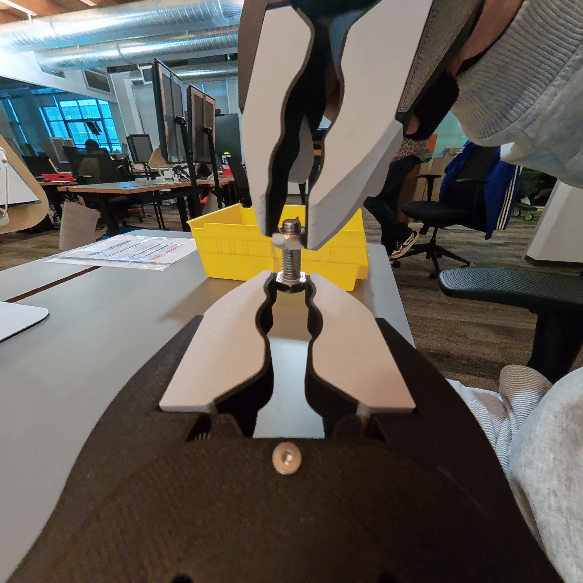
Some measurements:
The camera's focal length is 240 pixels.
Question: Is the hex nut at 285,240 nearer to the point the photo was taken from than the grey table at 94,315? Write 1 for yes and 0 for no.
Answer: 1

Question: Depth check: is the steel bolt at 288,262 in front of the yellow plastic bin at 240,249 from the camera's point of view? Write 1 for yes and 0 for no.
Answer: 1

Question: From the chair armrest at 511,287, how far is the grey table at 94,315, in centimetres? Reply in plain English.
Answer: Roughly 56.8 centimetres in a straight line.

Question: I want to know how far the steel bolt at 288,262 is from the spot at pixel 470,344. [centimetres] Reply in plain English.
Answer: Best guess: 165.7 centimetres.

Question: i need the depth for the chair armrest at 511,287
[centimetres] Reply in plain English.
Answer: The chair armrest at 511,287 sits about 32.3 centimetres away.

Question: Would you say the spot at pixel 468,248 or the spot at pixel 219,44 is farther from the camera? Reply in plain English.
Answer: It would be the spot at pixel 219,44.

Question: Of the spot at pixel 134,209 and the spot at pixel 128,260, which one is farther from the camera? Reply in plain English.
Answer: The spot at pixel 134,209 is further away.

